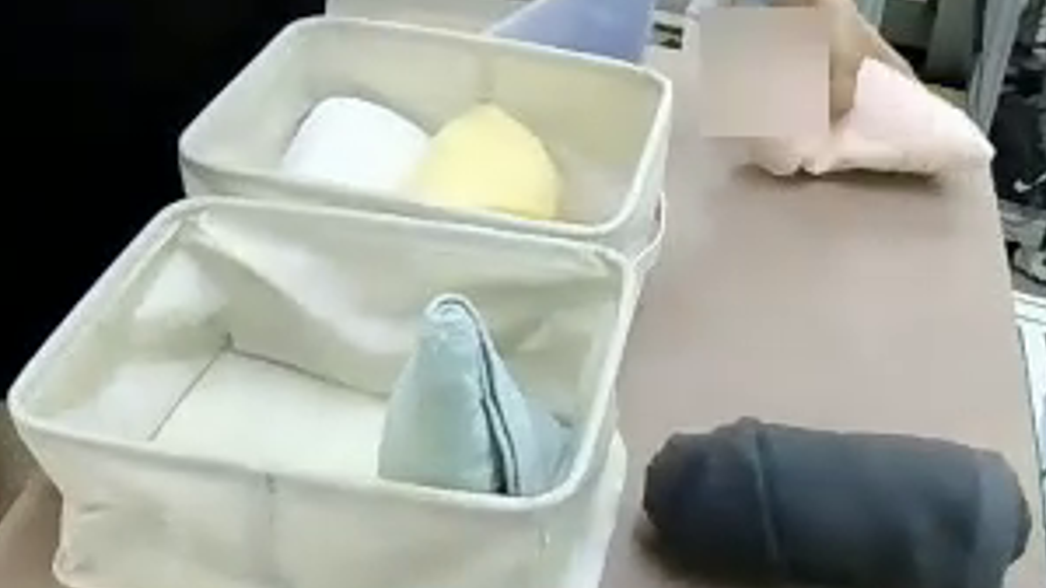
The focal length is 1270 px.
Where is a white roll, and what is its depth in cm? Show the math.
Location: (358, 145)
Edge pixels: (296, 134), (420, 154)
Apparent size = sqrt((420 - 296)**2 + (154 - 134)**2) = 126 px
Physical size ~ 8.9 cm
Distance from the camera = focal length * physical size / apparent size = 1270 * 8.9 / 126 = 89.7 cm
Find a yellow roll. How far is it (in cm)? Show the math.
Location: (491, 159)
Edge pixels: (428, 151), (553, 167)
Apparent size = sqrt((553 - 428)**2 + (167 - 151)**2) = 126 px
Physical size ~ 8.9 cm
Distance from the camera = focal length * physical size / apparent size = 1270 * 8.9 / 126 = 89.7 cm
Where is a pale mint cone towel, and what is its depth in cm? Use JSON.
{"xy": [467, 400], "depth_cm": 53.0}
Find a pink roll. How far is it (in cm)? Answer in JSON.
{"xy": [879, 124], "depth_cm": 99.3}
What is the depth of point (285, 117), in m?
0.892
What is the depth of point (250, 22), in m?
0.839
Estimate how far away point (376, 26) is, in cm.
88.2
